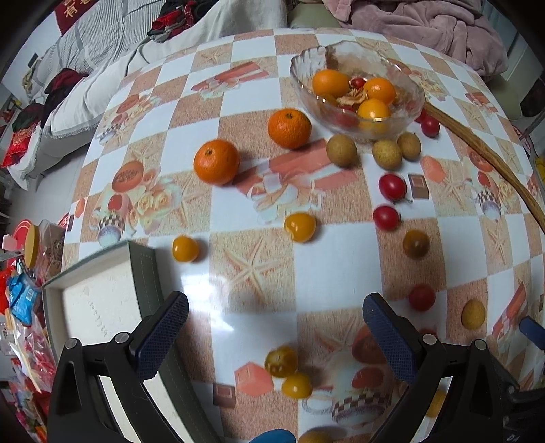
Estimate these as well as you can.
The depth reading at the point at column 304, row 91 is 0.136 m.
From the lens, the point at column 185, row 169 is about 0.186 m away.
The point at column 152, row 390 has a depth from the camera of 0.132 m.
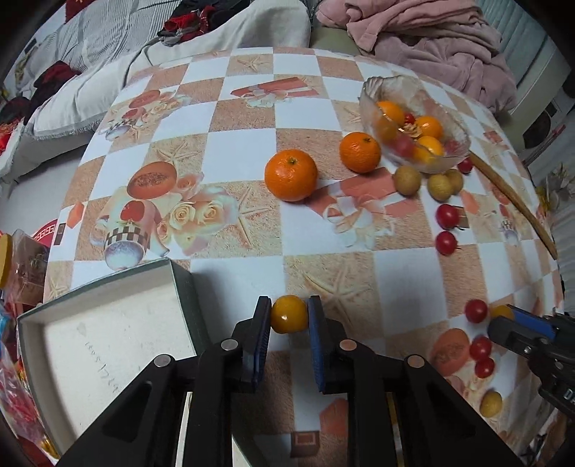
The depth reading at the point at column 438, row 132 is 0.180 m.
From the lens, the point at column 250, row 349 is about 0.078 m away.
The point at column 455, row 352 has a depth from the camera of 0.134 m.
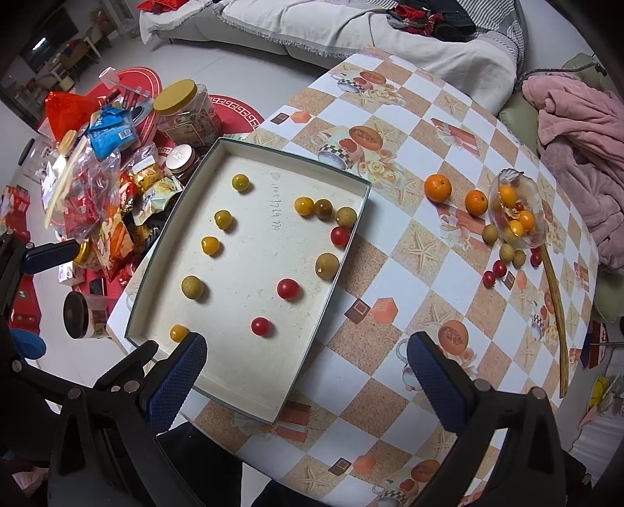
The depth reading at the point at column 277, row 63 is 1.063 m.
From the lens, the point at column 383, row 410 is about 0.243 m away.
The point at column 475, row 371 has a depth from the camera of 0.244 m.
